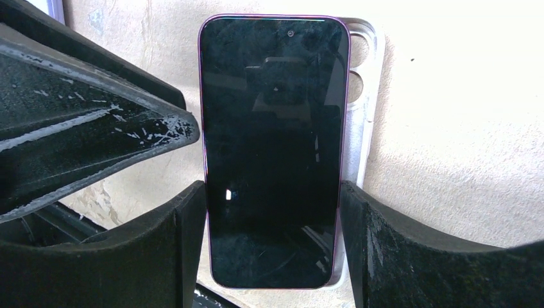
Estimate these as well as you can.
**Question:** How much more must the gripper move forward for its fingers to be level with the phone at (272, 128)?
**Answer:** 0.017 m

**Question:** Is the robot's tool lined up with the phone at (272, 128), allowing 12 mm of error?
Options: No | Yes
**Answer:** No

